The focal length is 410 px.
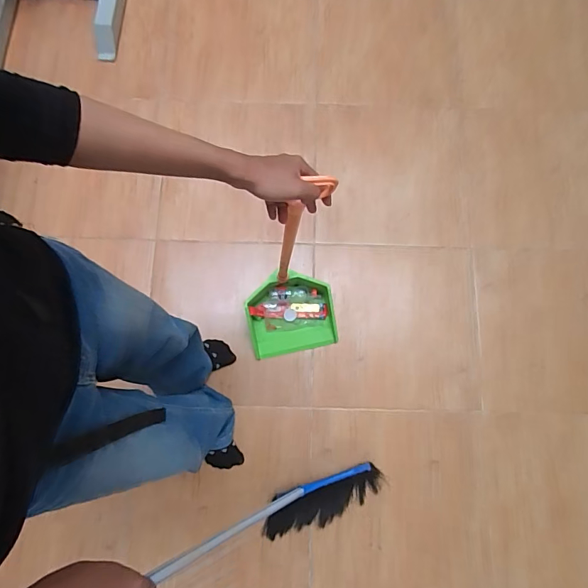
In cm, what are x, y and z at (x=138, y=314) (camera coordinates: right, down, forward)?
(-23.3, 3.1, 60.9)

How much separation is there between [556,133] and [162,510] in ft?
5.355

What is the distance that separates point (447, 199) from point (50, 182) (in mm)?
1282

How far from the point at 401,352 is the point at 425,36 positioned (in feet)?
3.462

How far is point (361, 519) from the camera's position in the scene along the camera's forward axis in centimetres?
110.6

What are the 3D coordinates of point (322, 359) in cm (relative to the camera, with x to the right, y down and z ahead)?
(8.4, 19.6, 121.2)

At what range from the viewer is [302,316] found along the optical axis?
121.6cm

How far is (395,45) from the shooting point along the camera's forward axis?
1355 millimetres

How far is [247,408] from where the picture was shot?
3.870ft

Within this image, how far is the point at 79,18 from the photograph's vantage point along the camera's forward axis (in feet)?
4.695

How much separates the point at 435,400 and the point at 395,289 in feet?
1.132

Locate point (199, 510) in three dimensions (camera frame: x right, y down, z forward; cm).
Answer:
(-26.0, 60.0, 112.4)

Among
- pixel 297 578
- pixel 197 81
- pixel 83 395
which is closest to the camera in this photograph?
pixel 83 395

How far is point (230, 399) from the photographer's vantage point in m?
1.147

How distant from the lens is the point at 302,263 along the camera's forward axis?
4.162 ft

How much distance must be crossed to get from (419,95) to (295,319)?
0.843m

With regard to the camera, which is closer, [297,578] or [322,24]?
[297,578]

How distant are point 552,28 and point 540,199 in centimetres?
59.1

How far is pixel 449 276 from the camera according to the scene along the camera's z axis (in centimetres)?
125.1

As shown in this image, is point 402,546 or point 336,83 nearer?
point 402,546

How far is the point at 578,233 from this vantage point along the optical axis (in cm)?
123.4

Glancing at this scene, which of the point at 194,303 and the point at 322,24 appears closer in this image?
the point at 194,303

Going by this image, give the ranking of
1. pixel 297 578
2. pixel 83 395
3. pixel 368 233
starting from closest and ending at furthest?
pixel 83 395 → pixel 297 578 → pixel 368 233
